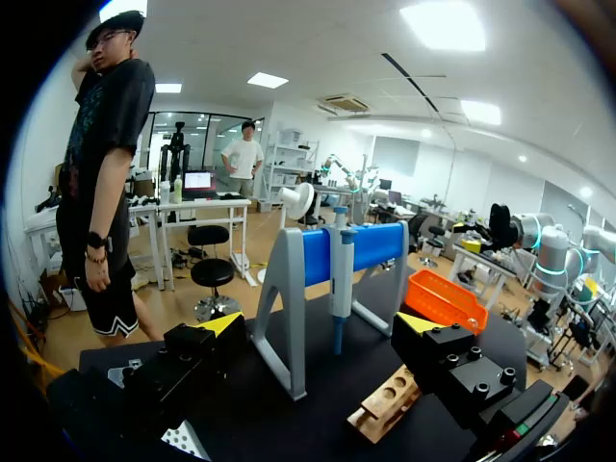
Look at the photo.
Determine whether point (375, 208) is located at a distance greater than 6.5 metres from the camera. No.
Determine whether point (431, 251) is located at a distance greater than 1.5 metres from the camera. Yes.
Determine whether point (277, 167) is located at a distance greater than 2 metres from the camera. Yes.
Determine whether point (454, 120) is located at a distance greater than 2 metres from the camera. Yes.
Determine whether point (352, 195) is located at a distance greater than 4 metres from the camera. No.
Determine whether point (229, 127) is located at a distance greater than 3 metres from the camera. Yes.
